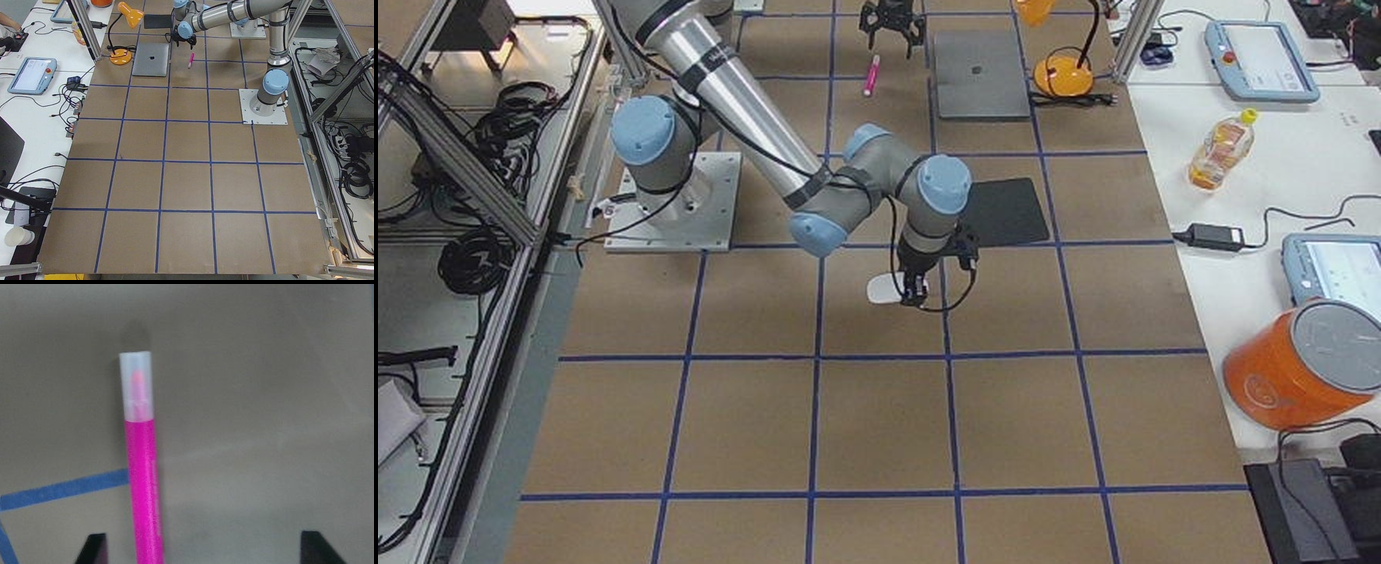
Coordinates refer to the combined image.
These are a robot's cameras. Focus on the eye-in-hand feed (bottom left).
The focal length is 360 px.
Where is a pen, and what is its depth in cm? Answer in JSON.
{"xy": [142, 484], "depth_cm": 22.2}
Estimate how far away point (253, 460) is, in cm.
22.2
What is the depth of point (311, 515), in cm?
22.9
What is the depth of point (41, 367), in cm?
21.6
